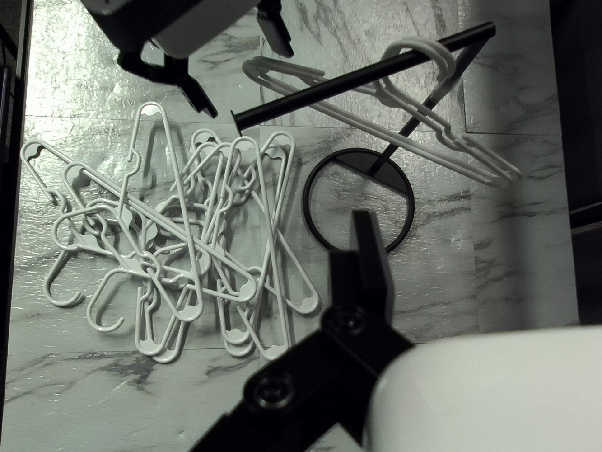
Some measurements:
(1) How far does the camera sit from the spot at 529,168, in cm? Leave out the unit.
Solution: 72.4
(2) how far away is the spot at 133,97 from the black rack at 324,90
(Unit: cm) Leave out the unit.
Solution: 42.1
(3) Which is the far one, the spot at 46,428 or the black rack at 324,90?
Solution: spot at 46,428
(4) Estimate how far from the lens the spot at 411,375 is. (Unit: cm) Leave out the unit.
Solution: 7.3
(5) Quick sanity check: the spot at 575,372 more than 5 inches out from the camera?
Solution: No.
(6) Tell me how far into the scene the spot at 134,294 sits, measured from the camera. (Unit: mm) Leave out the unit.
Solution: 621
